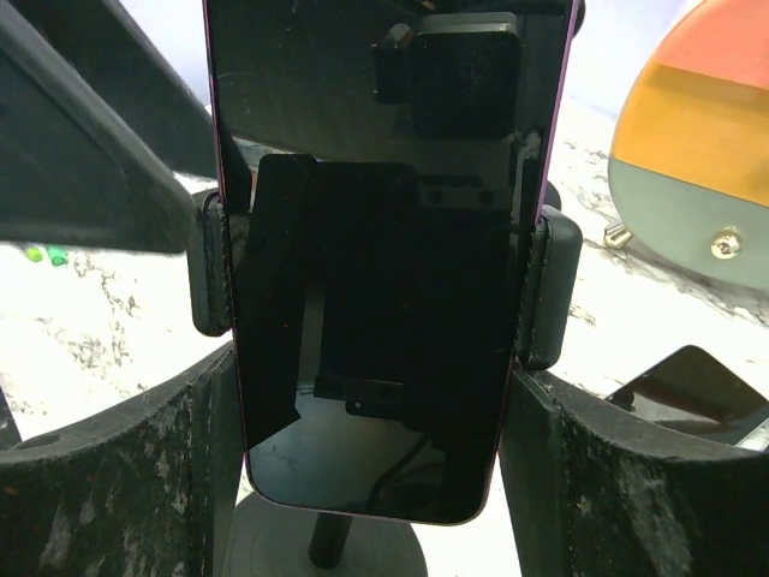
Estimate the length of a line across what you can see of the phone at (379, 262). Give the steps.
Physical span ≈ 6.8 cm
Edges: (230, 262), (524, 262)
Apparent span = 524 - 230 = 294 px
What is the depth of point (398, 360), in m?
0.118
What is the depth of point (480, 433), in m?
0.124
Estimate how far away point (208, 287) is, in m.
0.110
